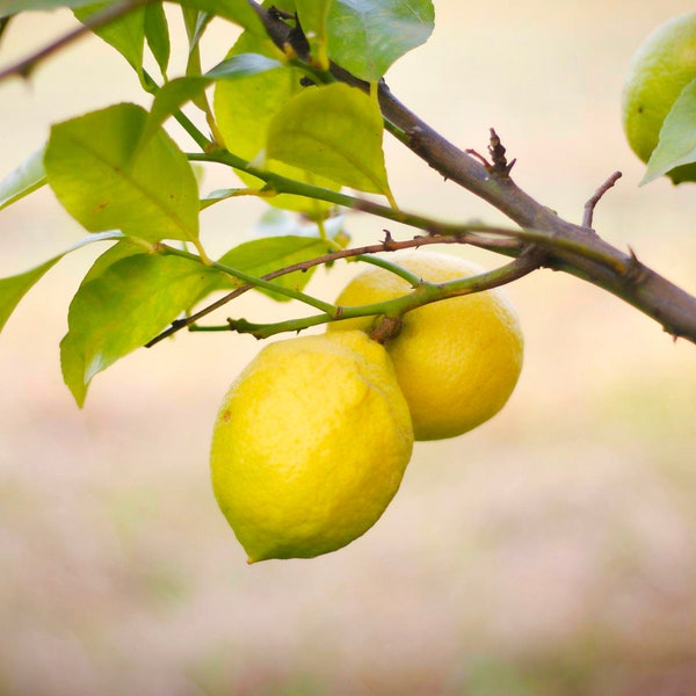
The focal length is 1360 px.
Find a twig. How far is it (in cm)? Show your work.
Position in the image: (340, 255)
Opposite edges: (145, 346), (514, 231)
Size in pixels = √((514 - 145)² + (346 - 231)²) = 387 px
Physical size ≈ 12.8 cm
Distance = focal length × physical size / size in pixels = 1360 × 12.8 / 387 = 45.0 cm
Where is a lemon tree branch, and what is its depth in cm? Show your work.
Position in the image: (388, 306)
Opposite edges: (189, 327), (537, 265)
Size in pixels = √((537 - 189)² + (327 - 265)²) = 353 px
Physical size ≈ 11.7 cm
Distance = focal length × physical size / size in pixels = 1360 × 11.7 / 353 = 45.1 cm
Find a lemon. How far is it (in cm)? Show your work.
Position in the image: (309, 444)
Opposite edges: (255, 560), (362, 333)
Size in pixels = √((362 - 255)² + (560 - 333)²) = 251 px
Physical size ≈ 8.3 cm
Distance = focal length × physical size / size in pixels = 1360 × 8.3 / 251 = 45.0 cm
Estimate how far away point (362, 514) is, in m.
0.45
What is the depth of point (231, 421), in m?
0.45
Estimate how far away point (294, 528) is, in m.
0.45
